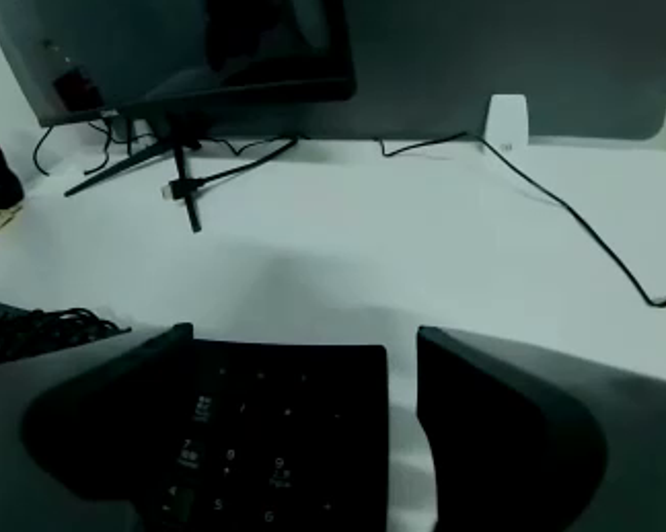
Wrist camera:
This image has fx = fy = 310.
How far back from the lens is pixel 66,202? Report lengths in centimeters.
About 37.4 cm from the camera.

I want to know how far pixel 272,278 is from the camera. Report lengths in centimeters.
Roughly 22.0 cm.

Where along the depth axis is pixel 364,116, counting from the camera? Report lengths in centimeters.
31.7 cm or so.

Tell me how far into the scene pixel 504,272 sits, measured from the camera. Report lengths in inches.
7.6 in.

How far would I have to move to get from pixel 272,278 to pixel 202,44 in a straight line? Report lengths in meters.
Just about 0.187 m.

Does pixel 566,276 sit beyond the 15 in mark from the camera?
no

